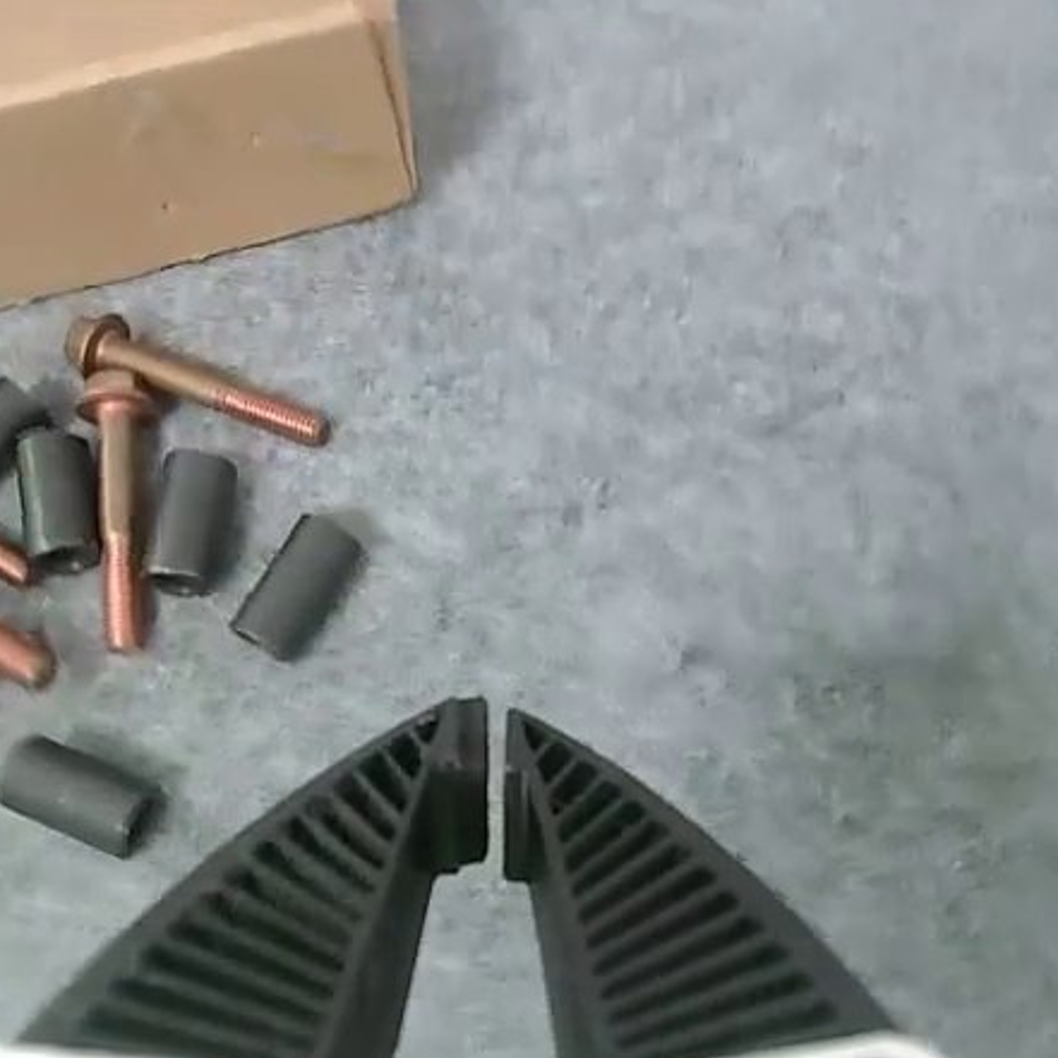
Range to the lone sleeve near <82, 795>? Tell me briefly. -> From where the picture was taken, the lone sleeve near <82, 795> is about 24.4 centimeters away.
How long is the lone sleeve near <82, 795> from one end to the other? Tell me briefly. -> Tip to tip, the lone sleeve near <82, 795> measures about 3.5 centimeters.
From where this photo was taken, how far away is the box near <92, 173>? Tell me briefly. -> Along the camera's viewing axis, the box near <92, 173> is 27.9 centimeters out.
